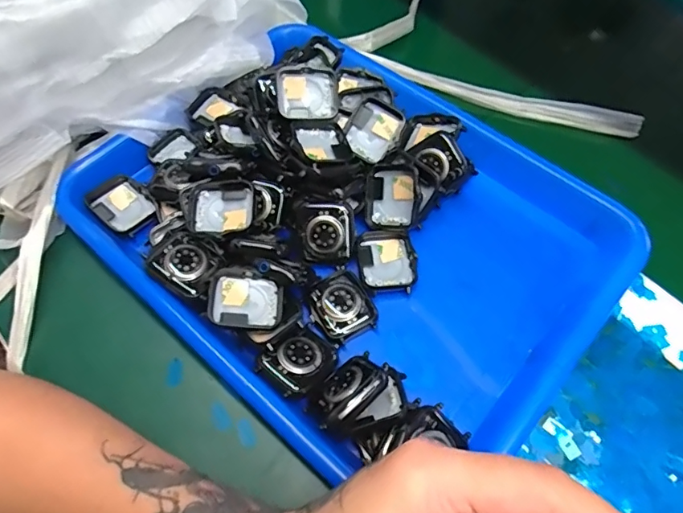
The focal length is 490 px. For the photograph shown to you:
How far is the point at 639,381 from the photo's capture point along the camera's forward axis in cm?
29.7

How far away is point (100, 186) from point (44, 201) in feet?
0.120

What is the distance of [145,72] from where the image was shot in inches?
13.95

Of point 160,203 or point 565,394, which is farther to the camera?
point 160,203

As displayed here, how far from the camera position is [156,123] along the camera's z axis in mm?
366

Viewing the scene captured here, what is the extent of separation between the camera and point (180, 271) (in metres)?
0.297

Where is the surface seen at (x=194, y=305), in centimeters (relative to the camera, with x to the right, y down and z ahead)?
(-8.7, 2.9, 29.1)

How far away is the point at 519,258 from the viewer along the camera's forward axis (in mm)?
337

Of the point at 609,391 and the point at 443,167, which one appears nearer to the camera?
the point at 609,391

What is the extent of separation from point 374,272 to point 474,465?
0.575ft

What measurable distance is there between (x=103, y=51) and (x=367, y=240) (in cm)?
20.8

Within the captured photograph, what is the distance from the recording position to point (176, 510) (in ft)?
0.647

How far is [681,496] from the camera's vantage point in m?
0.266

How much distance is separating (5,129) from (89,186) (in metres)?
0.060

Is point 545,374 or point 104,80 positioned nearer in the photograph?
point 545,374

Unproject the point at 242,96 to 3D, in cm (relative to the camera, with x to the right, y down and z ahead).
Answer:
(-7.6, -12.3, 37.9)

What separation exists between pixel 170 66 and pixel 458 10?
5.784 feet

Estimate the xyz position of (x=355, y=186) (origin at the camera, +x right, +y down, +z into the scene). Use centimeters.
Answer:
(0.9, -4.7, 33.1)

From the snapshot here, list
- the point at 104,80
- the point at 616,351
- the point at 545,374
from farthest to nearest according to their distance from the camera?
the point at 104,80, the point at 616,351, the point at 545,374

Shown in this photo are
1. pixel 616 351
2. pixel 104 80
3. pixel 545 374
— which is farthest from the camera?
pixel 104 80

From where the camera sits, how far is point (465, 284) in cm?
33.0

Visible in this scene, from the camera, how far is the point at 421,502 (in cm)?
16.1

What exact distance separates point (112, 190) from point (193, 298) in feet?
0.408
